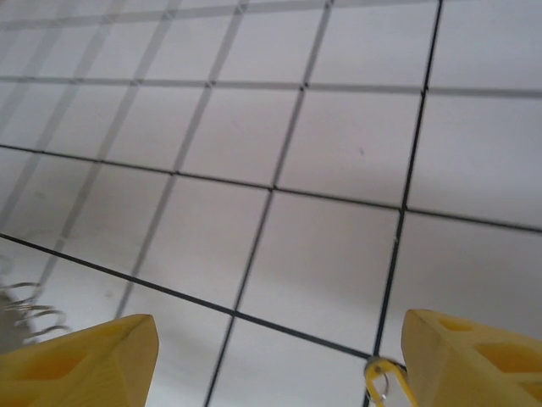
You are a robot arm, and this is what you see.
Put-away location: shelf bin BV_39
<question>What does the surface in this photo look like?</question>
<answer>It is a pale, whitish surface crossed by a grid of dark lines.</answer>
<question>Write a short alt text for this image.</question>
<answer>Yellow gripper fingers over a pale gridded surface, with a small yellow loop near the bottom edge.</answer>
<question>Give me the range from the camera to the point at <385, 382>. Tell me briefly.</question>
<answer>Close to 7.8 inches.</answer>
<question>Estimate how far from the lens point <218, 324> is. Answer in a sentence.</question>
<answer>Point <218, 324> sits about 9.6 inches away.</answer>
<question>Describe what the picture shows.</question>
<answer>A wrist-camera view shows two yellow gripper fingers at the bottom corners, a pale surface with dark grid lines, a small yellow loop between the fingers, and a blurry object with curled strands at the lower left.</answer>
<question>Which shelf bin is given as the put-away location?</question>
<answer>Shelf bin BV_39</answer>
